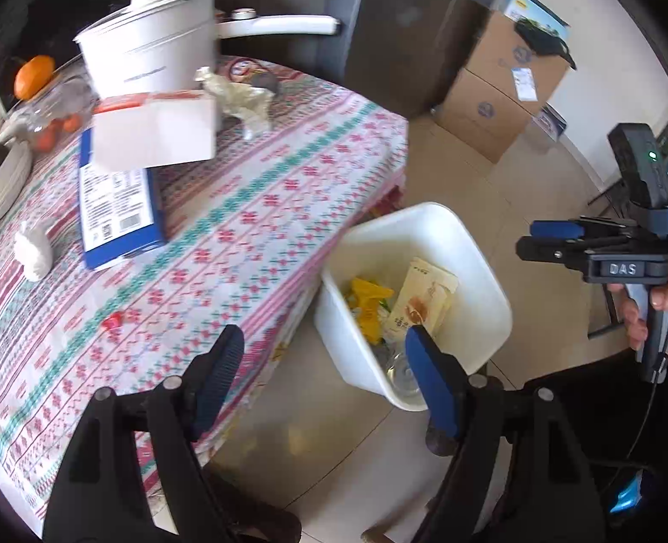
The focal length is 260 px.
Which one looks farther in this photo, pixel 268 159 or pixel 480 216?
pixel 480 216

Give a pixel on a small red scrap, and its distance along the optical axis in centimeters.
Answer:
(111, 322), 16.6 centimeters

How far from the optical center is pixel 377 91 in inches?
21.25

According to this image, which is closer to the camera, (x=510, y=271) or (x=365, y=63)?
(x=365, y=63)

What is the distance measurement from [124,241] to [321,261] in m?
0.18

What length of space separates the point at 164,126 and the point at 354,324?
0.26m

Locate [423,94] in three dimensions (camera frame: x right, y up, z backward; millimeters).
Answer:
(331, 636, -752)

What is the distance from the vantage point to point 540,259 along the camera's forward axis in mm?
154

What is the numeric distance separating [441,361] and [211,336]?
170mm

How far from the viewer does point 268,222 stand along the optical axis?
0.768ft

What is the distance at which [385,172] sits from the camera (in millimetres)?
281

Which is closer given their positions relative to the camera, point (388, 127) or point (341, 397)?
point (388, 127)

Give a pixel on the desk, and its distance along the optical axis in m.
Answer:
(258, 232), 0.228 m

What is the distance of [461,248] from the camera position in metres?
0.36

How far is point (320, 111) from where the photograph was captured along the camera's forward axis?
0.31 metres

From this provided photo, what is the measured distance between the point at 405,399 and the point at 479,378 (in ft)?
0.65

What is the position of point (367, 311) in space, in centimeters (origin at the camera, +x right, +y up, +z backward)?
(5.9, -7.0, -45.6)

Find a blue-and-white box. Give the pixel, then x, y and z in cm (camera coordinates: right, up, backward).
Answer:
[117, 206], at (-19.5, 5.7, -17.2)

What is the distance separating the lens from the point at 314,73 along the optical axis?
0.44 m

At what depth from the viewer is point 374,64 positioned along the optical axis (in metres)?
0.44

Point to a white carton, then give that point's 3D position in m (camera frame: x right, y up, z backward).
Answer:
(154, 129), at (-0.154, 0.121, -0.161)

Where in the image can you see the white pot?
(152,48)
